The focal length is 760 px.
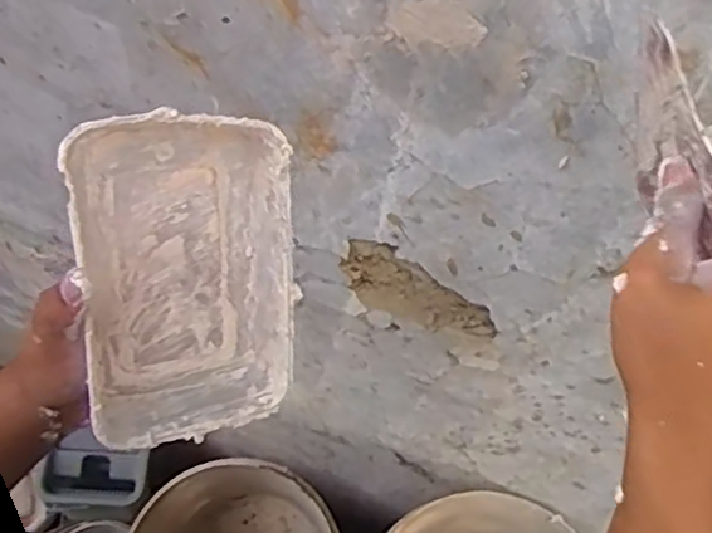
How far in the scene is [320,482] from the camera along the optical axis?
1268mm

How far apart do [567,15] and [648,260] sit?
134mm

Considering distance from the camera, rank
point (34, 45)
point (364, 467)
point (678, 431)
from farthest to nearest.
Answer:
point (364, 467) → point (34, 45) → point (678, 431)

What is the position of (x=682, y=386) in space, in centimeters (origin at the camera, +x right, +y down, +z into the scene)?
(12.9, 4.7, 29.9)

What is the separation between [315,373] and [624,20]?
60.9 cm

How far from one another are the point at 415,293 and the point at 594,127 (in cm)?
26.8

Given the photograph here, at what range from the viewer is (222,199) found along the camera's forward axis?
420 millimetres

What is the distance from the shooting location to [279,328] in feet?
1.41

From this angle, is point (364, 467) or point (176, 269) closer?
point (176, 269)

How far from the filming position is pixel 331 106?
48.9 centimetres

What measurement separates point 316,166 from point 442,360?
258mm

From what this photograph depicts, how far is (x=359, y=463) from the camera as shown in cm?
109.2

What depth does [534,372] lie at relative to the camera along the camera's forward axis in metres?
0.68

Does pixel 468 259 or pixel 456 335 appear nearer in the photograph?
pixel 468 259

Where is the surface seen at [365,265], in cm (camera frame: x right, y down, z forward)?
(0.8, -0.1, 64.9)

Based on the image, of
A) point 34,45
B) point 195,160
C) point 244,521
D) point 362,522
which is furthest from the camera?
point 244,521

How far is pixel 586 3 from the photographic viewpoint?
361 mm

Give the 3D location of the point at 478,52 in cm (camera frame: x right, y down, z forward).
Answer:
(6.6, -11.5, 40.8)

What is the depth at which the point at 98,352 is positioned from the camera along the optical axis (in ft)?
1.36

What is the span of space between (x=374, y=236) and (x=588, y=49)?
254mm

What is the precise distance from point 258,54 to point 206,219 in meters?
0.12

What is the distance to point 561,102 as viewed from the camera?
415 millimetres
